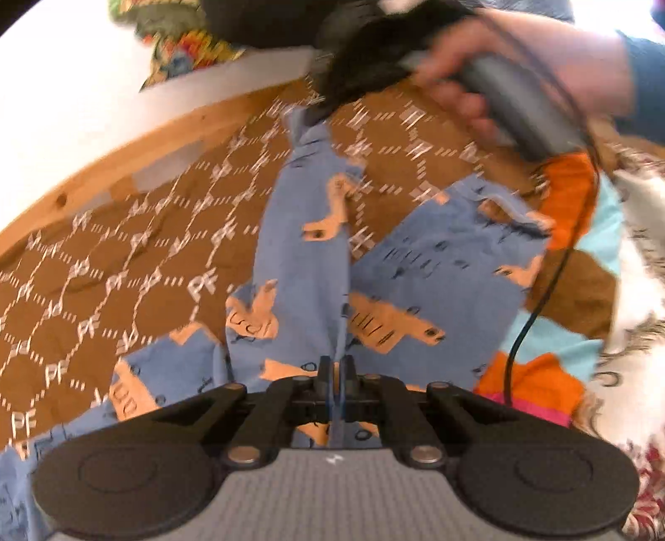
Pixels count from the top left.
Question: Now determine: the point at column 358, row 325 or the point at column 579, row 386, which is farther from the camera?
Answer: The point at column 358, row 325 is further.

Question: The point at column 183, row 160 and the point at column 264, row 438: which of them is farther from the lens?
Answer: the point at column 183, row 160

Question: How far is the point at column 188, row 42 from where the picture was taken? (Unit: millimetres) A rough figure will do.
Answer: Close to 424 millimeters.

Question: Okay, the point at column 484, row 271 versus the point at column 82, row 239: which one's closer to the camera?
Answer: That would be the point at column 484, row 271.

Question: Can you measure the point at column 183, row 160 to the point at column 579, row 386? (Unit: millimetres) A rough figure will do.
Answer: ~574 millimeters

